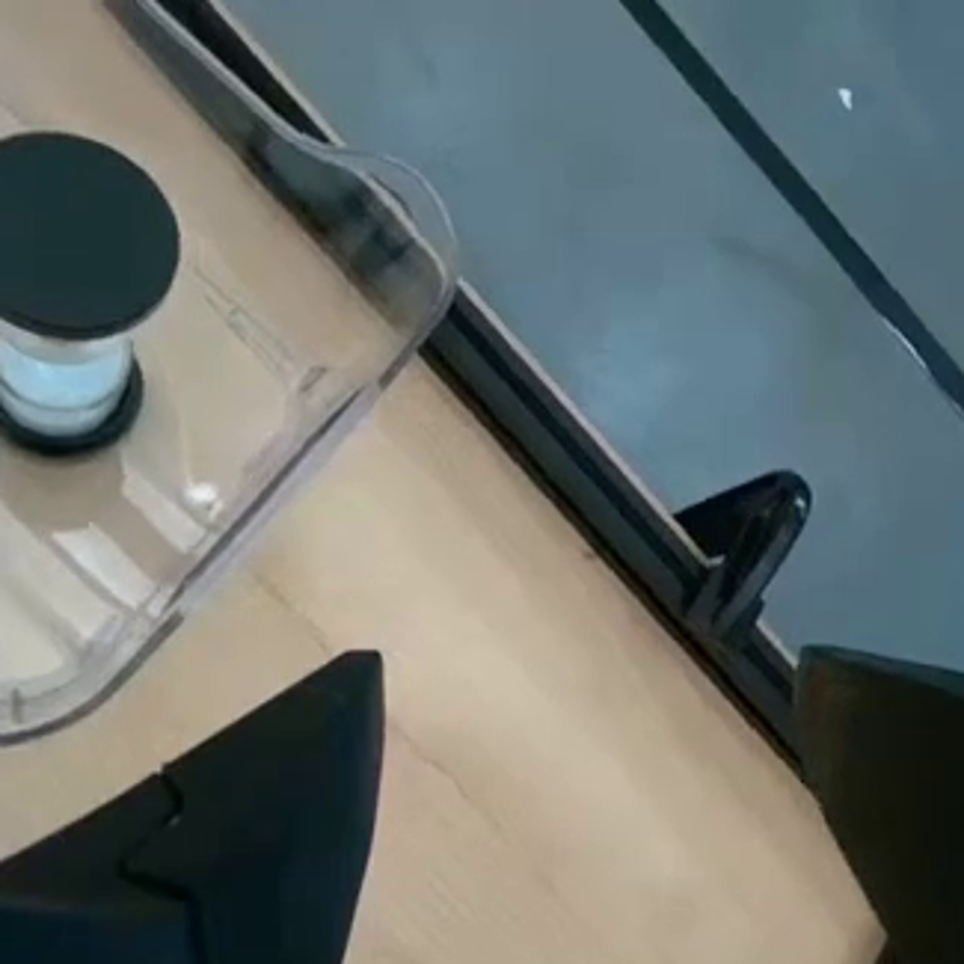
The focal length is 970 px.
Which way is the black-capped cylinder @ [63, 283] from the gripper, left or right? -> left
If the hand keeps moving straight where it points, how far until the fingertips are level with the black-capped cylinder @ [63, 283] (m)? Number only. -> 0.114
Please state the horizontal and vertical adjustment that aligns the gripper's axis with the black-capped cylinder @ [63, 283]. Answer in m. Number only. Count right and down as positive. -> [-0.107, -0.033]
